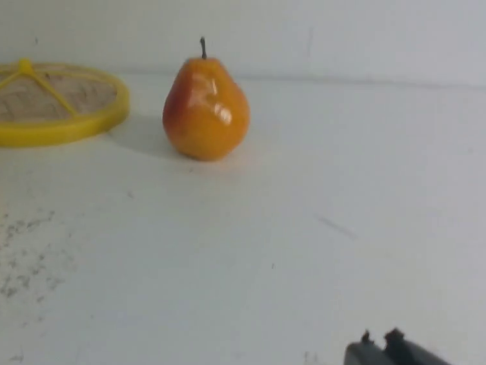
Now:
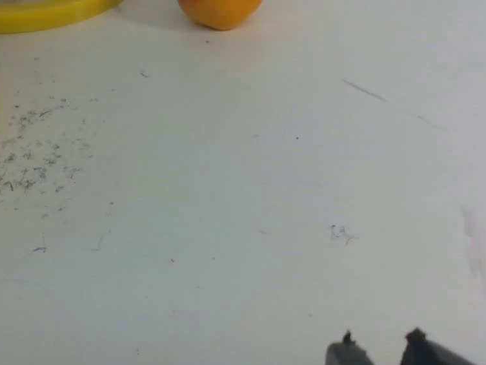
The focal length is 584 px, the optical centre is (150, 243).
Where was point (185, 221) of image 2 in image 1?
[162, 340]
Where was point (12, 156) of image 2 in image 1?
out of view
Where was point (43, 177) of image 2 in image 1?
[26, 286]
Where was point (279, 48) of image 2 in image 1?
[256, 180]
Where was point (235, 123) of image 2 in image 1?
[214, 246]
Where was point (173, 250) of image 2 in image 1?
out of view
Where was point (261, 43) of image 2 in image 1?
[240, 174]
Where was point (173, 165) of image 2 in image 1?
[153, 283]
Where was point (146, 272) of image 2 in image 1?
out of view
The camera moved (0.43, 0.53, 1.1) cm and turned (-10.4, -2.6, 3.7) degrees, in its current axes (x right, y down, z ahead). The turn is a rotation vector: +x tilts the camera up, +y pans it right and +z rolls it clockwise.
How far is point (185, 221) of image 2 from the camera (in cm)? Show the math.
Same point in image 1: (162, 340)
Lens distortion: small
With the camera's turn undone = (162, 340) rotated by (10.4, 2.6, -3.7) degrees = (191, 231)
Parallax in y = 231 − 221 = 10 px
Pixels from centre = 231 − 243 = -12 px
Depth = (focal length × move down − pixels from centre × move ahead) / parallax = (584 × 0.53 − (-12) × 1.1) / 10 = (309.52 − (-13.2)) / 10 = 322.72 / 10 = 32.3 cm
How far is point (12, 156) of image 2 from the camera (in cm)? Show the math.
Same point in image 1: out of view, so can't triangulate
Depth by eye ≈ 38.7 cm
